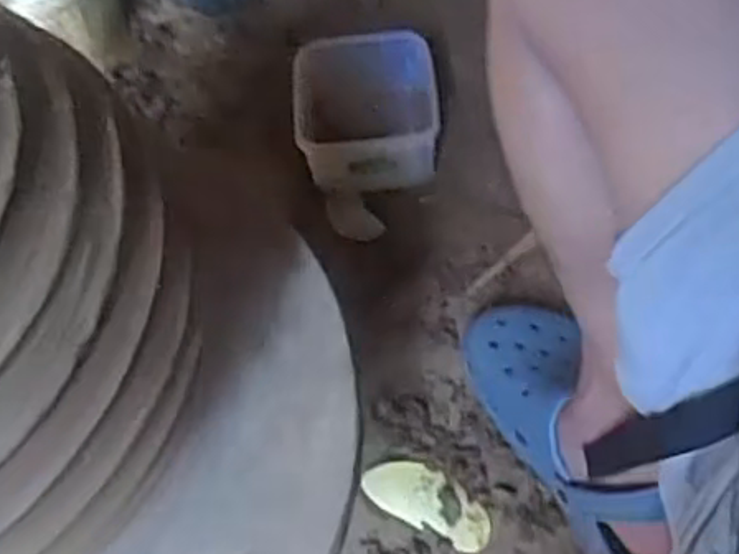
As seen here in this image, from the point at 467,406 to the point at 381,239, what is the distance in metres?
0.18

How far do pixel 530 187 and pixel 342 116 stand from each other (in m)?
0.42

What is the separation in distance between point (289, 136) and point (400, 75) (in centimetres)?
12.4

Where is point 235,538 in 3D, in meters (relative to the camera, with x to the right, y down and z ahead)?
(-0.074, 0.143, 0.518)

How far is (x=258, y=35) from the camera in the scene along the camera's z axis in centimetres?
101.7

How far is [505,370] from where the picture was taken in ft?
2.51

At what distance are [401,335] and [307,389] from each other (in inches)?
11.96

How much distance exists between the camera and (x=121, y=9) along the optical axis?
1003mm

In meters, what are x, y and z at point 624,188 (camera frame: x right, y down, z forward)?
(0.135, -0.047, 0.490)

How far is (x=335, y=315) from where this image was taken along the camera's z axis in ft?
1.84

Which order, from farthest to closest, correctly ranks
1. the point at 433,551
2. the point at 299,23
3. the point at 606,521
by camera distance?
1. the point at 299,23
2. the point at 433,551
3. the point at 606,521

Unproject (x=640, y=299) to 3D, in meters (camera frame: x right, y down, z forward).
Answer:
(0.146, 0.012, 0.497)

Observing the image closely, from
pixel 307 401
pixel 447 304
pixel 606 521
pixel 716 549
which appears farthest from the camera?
pixel 447 304

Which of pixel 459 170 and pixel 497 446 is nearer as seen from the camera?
pixel 497 446

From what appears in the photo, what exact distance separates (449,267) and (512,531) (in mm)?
244

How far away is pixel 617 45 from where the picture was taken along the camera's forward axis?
0.46 meters

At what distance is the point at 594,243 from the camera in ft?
1.71

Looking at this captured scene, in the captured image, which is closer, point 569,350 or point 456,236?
point 569,350

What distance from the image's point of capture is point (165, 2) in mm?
1013

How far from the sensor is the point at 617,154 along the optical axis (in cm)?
48.2

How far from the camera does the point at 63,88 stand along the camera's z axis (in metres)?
0.34

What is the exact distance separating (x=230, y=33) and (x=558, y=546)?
62.7cm

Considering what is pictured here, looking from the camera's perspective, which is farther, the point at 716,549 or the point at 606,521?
the point at 606,521
